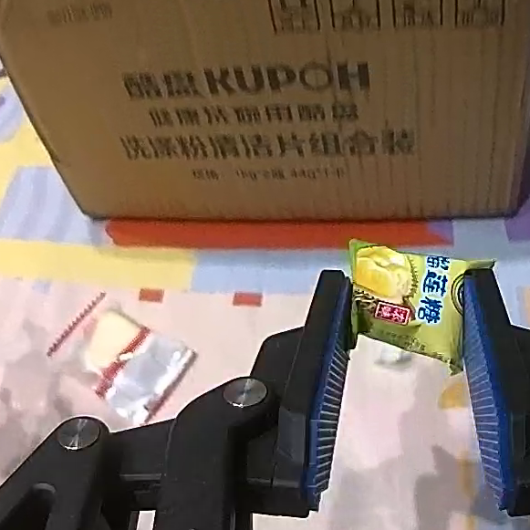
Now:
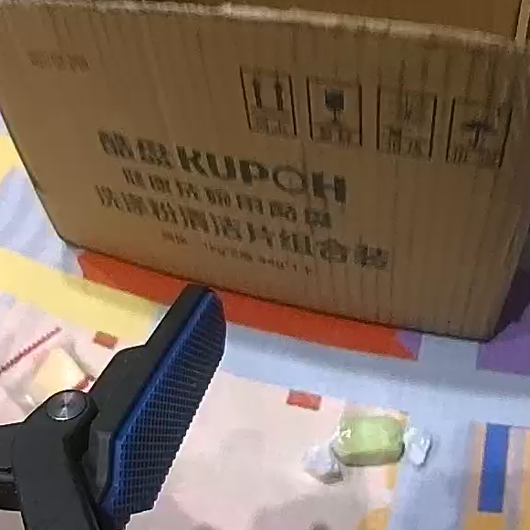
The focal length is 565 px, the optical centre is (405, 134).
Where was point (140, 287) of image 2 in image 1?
[173, 238]
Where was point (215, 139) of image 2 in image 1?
[243, 51]
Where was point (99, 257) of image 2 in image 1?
[127, 222]
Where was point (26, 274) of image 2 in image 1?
[56, 256]
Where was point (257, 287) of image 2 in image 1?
[290, 208]
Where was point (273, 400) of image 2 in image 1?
hidden
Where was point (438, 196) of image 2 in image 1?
[453, 63]
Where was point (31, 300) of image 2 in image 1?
[66, 278]
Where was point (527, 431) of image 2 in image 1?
out of view
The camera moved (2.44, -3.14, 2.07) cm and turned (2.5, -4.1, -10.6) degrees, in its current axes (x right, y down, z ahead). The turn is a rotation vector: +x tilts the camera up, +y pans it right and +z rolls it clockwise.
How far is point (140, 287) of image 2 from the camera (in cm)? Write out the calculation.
Same point in image 1: (173, 238)
Lens distortion: too large to triangulate
Estimated depth ≈ 24.5 cm
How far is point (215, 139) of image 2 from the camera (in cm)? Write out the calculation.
Same point in image 1: (243, 51)
Lens distortion: too large to triangulate
Estimated depth ≈ 18.0 cm
